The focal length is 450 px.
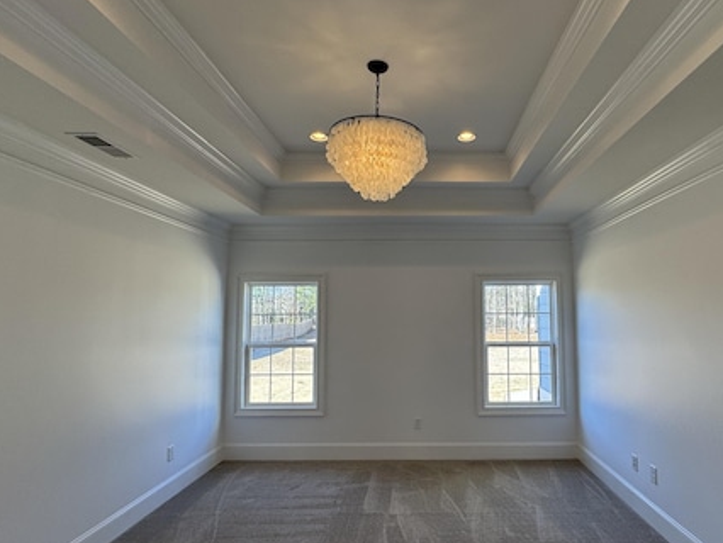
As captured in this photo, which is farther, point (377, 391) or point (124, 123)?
point (377, 391)

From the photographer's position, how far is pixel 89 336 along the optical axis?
3379mm

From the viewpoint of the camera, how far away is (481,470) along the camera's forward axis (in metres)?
4.52

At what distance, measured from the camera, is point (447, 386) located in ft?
16.5

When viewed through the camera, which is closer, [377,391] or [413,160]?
[413,160]

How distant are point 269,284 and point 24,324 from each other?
2.78 m

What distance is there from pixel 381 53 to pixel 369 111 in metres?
0.75

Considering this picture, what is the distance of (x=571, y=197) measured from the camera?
12.7 ft

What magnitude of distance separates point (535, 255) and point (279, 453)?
12.1ft

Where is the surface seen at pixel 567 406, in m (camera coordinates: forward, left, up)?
(4.84, -2.37, -1.54)

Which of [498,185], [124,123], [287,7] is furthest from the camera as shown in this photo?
[498,185]

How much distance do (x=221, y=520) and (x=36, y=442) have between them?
150cm

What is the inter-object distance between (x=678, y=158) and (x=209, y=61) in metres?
2.95

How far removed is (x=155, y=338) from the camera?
413 cm

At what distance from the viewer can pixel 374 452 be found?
5029 millimetres

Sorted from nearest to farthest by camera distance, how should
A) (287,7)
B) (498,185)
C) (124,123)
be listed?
1. (287,7)
2. (124,123)
3. (498,185)

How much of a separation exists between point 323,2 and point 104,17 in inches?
36.1

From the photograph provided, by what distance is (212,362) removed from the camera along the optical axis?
5.17 metres

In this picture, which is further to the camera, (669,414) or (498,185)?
(498,185)

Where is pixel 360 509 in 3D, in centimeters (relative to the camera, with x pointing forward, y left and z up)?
(375, -2, -199)

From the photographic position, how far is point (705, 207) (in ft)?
8.36

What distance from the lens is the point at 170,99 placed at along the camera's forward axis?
2816mm

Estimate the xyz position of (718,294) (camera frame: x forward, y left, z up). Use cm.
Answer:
(241, -212, -13)
